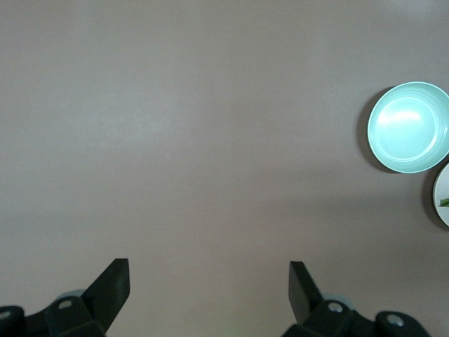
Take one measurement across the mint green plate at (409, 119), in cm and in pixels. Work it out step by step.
Real span ≈ 19.7 cm
Edges: (408, 83), (408, 173)
Apparent span = 173 - 83 = 90 px
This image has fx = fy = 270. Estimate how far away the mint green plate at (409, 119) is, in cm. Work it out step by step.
Distance from the camera = focal length × real span / apparent span = 270 × 19.7 / 90 = 59.1 cm
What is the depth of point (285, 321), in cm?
66.9
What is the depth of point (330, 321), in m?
0.097
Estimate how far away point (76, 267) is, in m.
0.655
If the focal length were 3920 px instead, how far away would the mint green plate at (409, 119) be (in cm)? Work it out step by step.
Distance from the camera = focal length × real span / apparent span = 3920 × 19.7 / 90 = 858.0 cm
